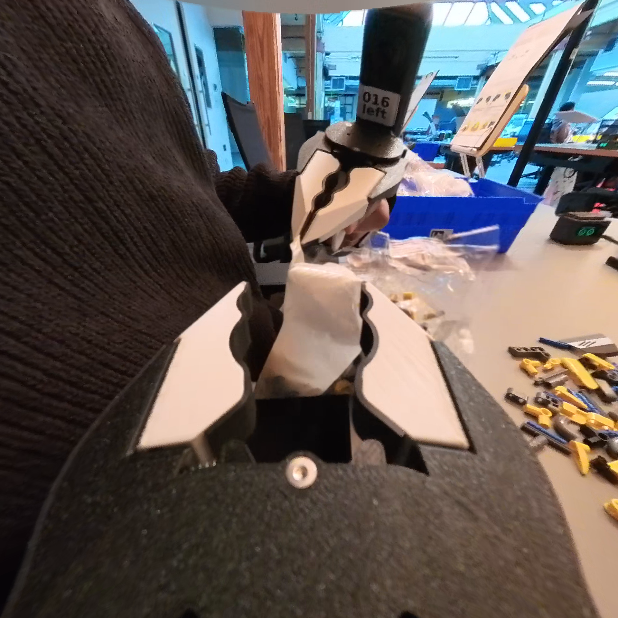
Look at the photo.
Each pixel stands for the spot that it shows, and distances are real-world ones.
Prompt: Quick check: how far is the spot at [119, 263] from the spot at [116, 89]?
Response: They're about 11.5 cm apart.

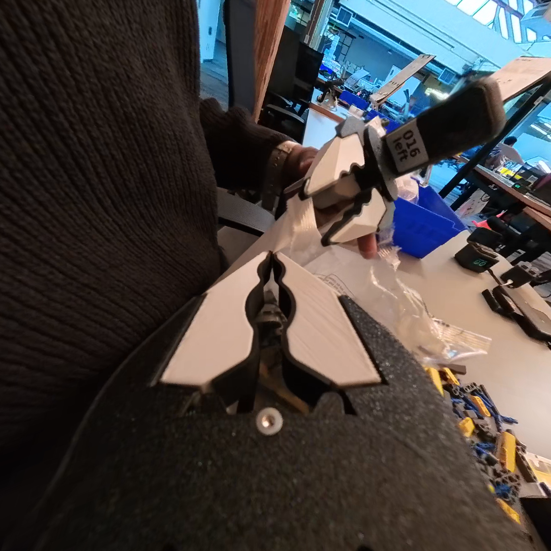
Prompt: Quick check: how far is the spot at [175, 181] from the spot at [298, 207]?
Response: They're about 9.7 cm apart.

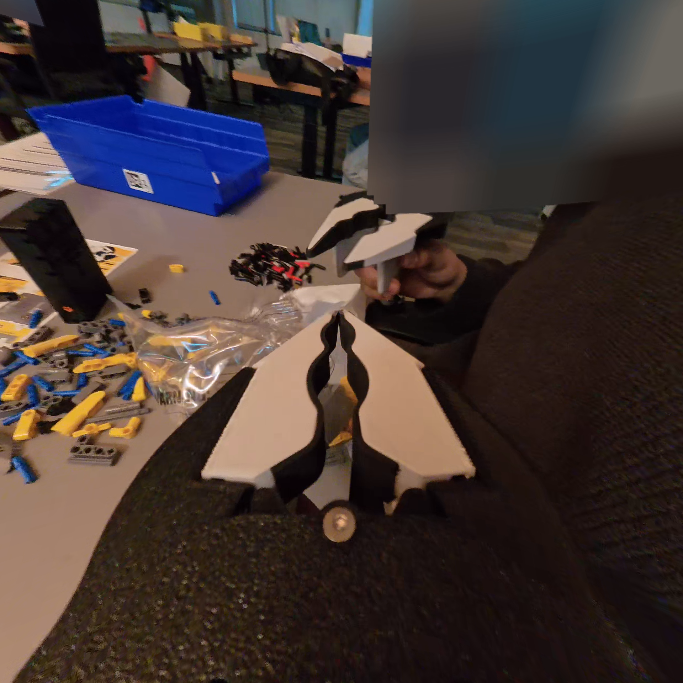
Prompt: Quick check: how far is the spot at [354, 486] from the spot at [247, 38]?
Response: They're about 543.4 cm apart.

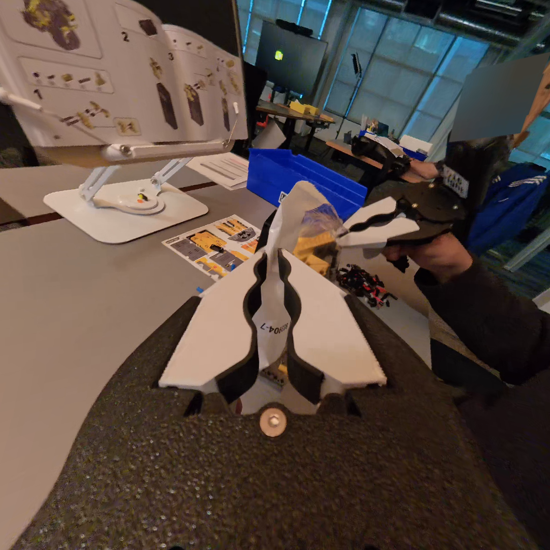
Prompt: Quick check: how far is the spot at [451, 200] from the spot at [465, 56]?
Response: They're about 733.9 cm apart.

